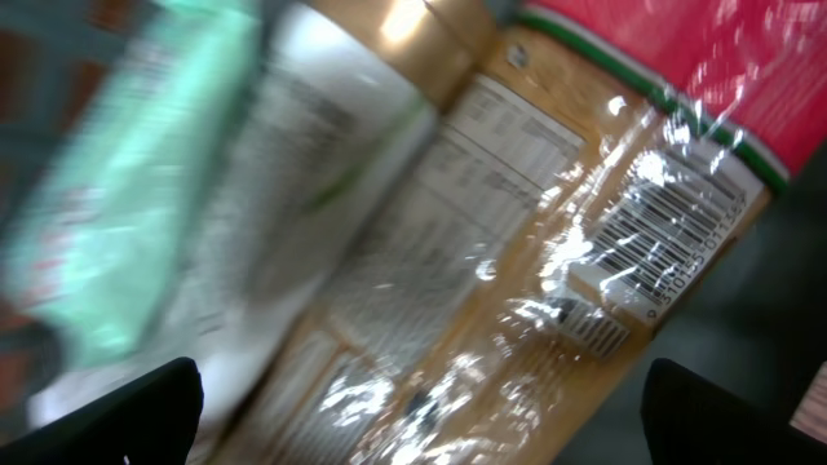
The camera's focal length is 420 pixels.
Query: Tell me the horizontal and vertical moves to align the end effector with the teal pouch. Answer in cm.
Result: Left: 8.6cm; up: 2.0cm
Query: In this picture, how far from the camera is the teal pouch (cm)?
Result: 11.3cm
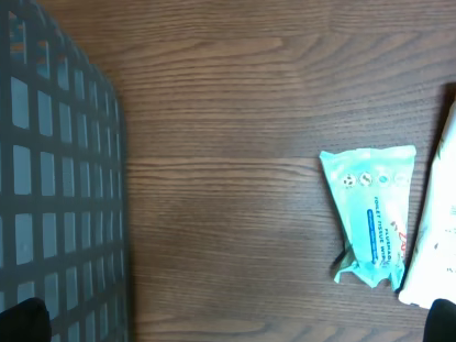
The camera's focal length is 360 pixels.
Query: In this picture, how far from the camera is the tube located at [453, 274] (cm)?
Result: 30.6cm
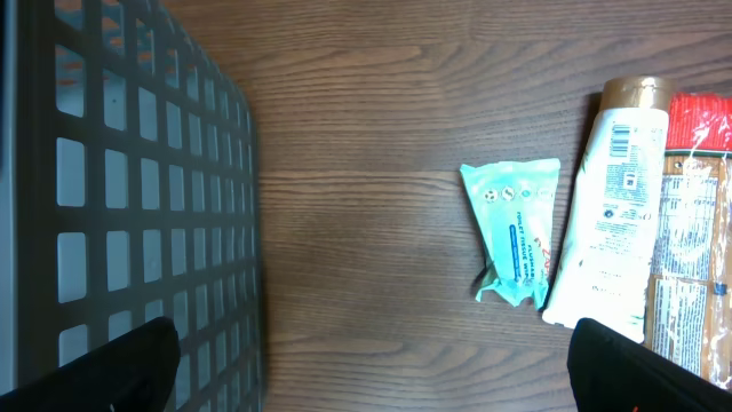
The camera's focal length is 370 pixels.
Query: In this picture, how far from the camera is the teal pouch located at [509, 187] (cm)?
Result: 31.5cm
